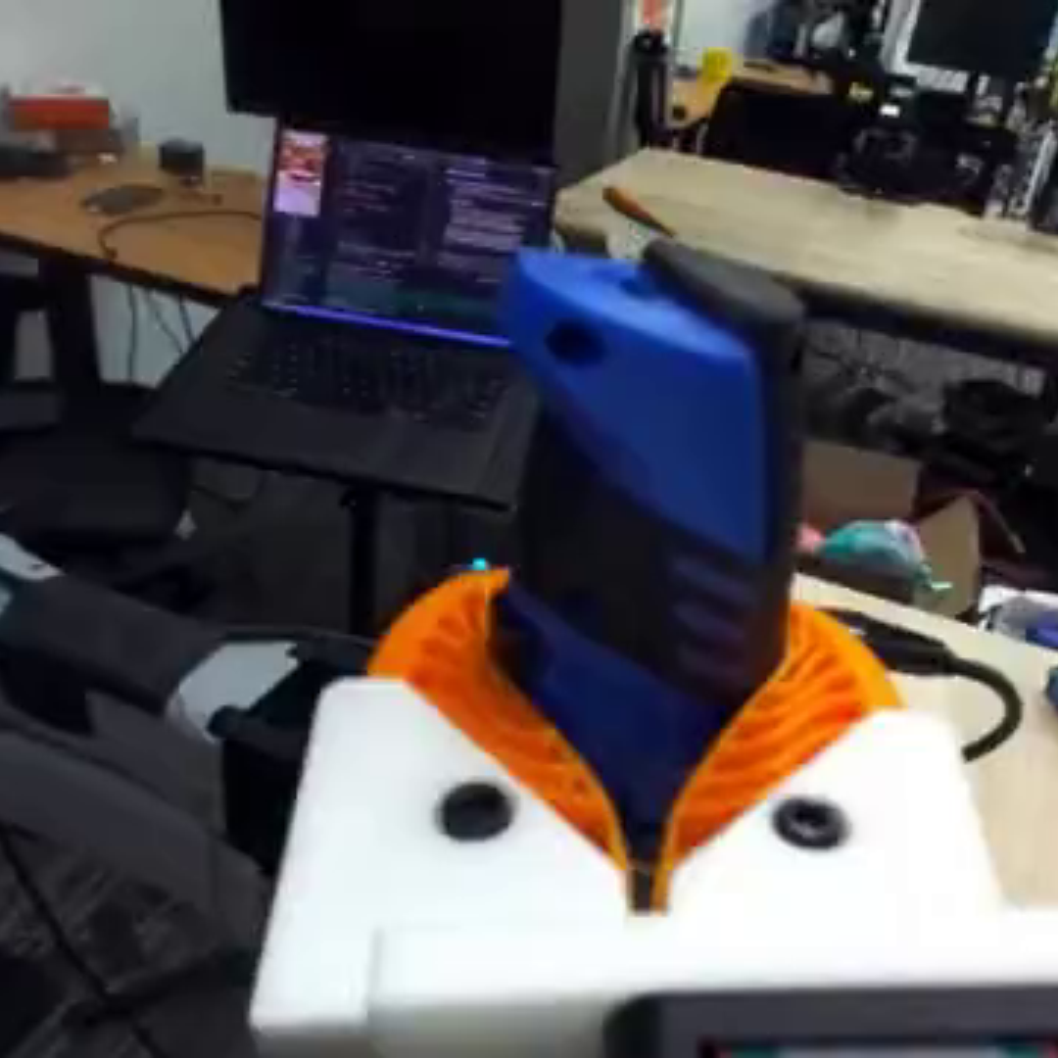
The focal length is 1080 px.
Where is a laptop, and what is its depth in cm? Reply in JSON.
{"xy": [404, 221], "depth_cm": 110.9}
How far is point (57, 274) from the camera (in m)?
2.085
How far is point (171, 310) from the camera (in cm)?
250.8
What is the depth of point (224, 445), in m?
0.986
